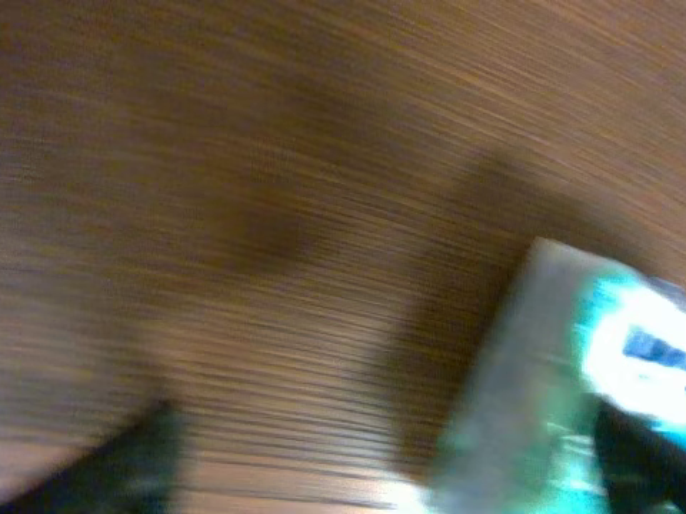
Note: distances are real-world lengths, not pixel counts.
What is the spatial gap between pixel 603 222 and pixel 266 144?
0.269 ft

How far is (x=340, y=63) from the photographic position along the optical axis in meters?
0.096

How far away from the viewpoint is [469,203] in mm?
104

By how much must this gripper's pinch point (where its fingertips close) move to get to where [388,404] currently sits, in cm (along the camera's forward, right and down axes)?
(1.5, 0.2, 0.1)

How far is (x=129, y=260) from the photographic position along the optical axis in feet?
0.319

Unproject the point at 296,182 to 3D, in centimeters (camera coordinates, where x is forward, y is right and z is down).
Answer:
(9.9, -0.9, -1.6)

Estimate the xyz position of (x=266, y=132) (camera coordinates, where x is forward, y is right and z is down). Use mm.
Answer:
(96, -15, -25)

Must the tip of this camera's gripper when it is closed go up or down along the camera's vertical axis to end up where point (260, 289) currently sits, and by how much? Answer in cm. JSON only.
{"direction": "up", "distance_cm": 2.7}

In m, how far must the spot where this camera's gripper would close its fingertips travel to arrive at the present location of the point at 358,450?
0.020

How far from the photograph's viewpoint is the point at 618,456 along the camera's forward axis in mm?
71

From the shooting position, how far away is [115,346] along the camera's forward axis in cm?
9.9

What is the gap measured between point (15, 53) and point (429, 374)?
4.11 inches

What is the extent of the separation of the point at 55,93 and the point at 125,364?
0.054m

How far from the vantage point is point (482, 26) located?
0.098 metres

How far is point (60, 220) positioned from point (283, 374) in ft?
0.177

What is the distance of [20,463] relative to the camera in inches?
3.97

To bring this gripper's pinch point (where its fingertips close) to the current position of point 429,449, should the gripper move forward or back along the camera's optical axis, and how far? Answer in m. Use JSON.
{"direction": "forward", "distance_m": 0.018}

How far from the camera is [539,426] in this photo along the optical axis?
0.300ft

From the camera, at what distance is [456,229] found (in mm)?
104

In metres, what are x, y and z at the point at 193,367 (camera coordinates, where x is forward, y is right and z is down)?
(0.102, -0.032, 0.024)

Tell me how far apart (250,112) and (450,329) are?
0.065 meters
